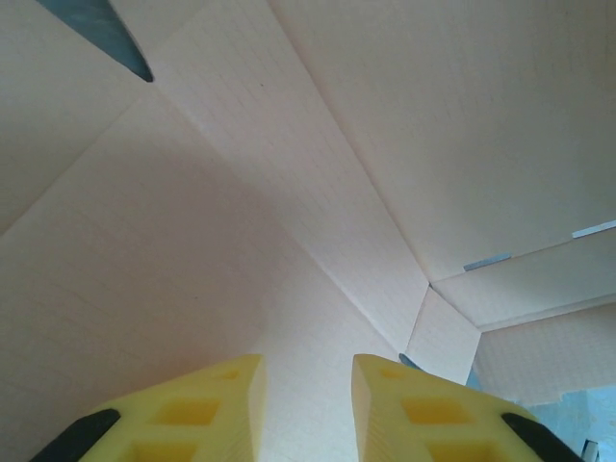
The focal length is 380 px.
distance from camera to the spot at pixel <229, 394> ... 2.8 in
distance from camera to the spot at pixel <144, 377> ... 3.3 in
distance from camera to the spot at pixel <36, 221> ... 2.8 in
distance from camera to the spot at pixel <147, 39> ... 3.5 in
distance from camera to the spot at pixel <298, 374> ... 4.7 in
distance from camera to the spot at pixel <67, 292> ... 2.9 in
